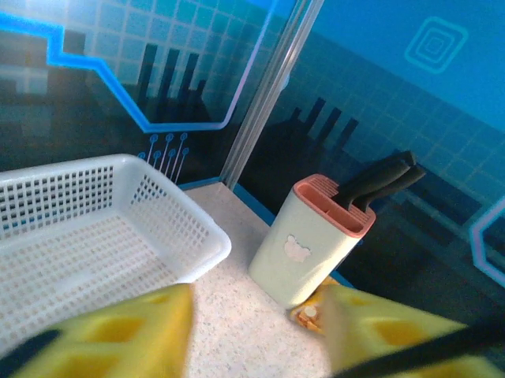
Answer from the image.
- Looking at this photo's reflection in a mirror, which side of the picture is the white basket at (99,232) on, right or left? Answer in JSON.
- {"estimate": "right"}
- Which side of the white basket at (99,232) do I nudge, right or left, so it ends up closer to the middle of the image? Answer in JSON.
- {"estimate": "left"}
